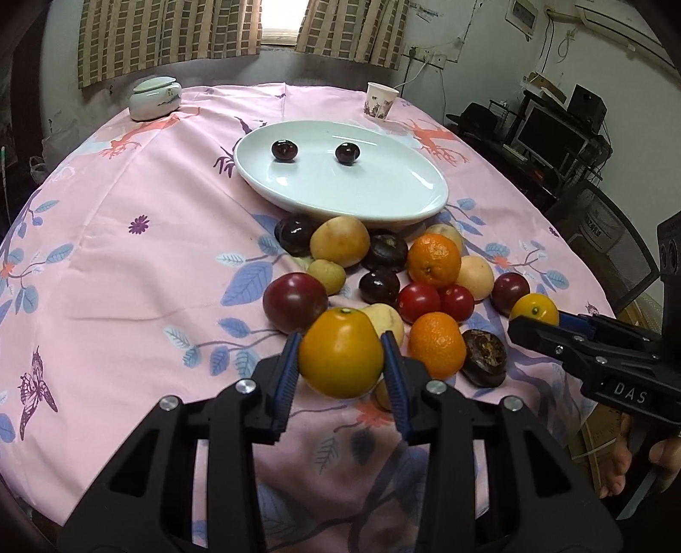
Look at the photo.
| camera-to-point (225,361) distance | 15 centimeters. |
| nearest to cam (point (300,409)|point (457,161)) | Point (300,409). |
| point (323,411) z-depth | 14 centimeters. |
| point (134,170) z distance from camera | 26 centimeters. |
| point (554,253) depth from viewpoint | 30 centimeters. |
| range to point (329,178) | 30 centimeters. |
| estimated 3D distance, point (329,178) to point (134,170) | 28 centimeters. |
